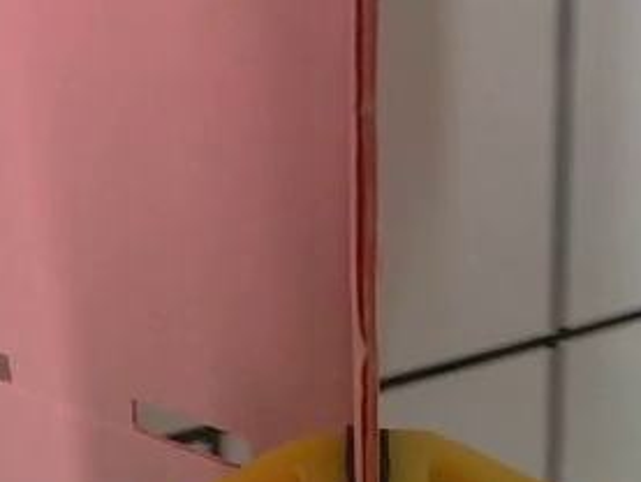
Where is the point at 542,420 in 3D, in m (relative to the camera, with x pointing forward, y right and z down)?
(0.260, 0.062, 0.050)

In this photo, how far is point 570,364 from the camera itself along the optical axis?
260 millimetres

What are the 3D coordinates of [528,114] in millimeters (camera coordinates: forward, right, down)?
(231, 53, -32)

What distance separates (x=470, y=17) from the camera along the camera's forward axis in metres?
0.22

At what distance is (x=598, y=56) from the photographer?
0.24m

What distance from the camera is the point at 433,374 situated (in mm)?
238

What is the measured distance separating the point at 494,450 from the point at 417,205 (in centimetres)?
7.6

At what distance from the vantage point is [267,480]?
0.268 ft

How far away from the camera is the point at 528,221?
0.24 meters

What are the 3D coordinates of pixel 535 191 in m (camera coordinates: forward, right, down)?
(0.239, 0.057, -0.013)

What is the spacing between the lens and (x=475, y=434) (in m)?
0.25

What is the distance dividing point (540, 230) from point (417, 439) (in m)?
0.16

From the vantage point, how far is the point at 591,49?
0.772 feet

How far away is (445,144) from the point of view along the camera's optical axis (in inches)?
8.74
